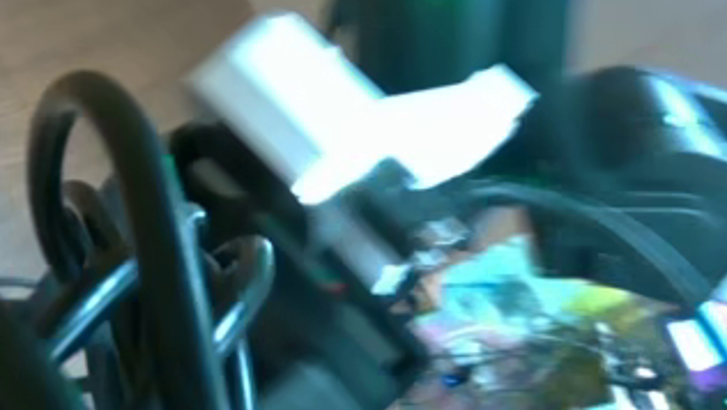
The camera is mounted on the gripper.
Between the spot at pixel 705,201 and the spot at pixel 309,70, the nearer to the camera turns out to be the spot at pixel 309,70.
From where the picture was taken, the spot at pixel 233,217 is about 0.20 meters away.
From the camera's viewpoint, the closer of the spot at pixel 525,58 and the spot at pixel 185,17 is the spot at pixel 525,58.
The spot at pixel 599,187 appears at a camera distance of 0.25 meters.
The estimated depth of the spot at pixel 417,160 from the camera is 0.16 meters.
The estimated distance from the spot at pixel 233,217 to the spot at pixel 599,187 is 0.12 meters.
